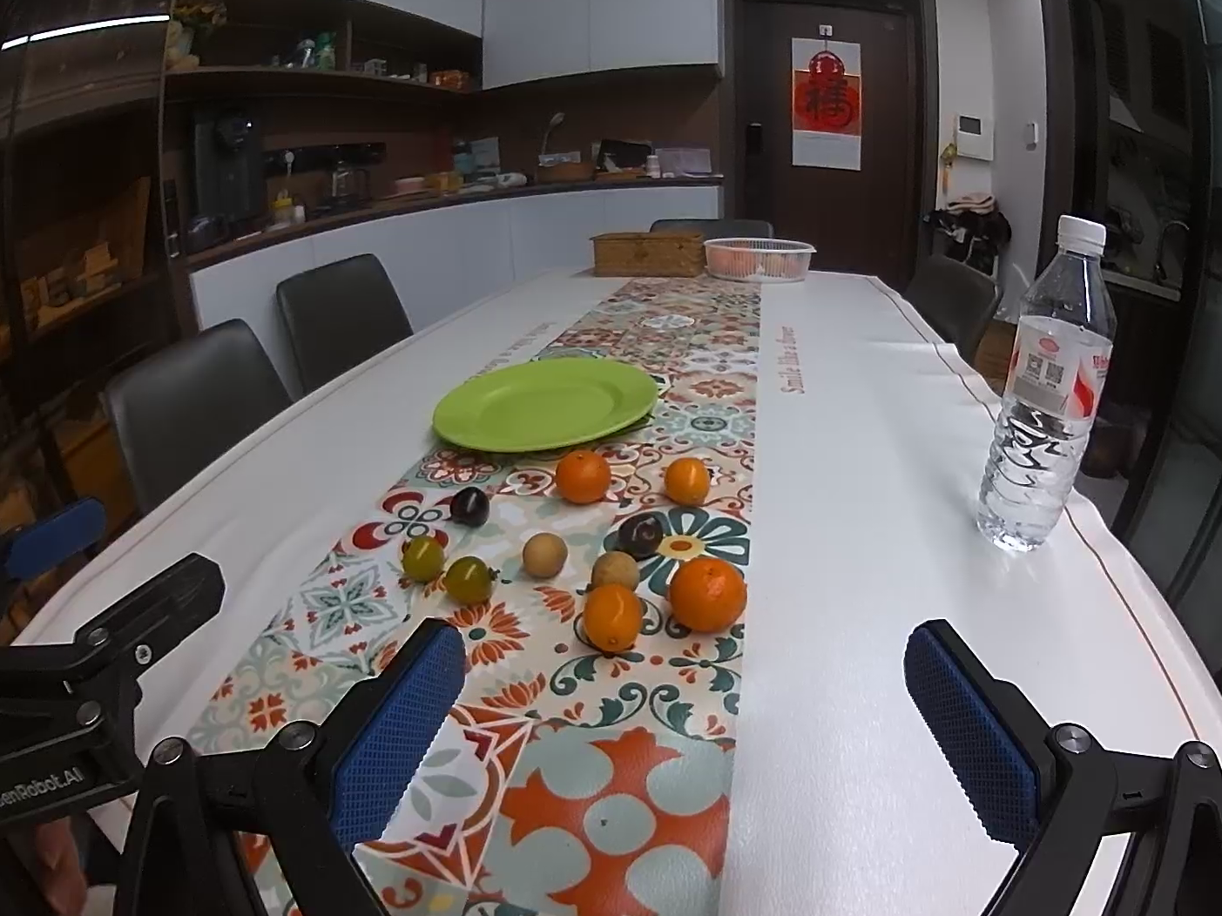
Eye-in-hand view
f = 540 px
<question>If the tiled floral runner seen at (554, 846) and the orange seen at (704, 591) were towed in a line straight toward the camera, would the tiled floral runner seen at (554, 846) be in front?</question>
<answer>yes</answer>
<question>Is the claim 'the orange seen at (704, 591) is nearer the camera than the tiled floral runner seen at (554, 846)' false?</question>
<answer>yes</answer>
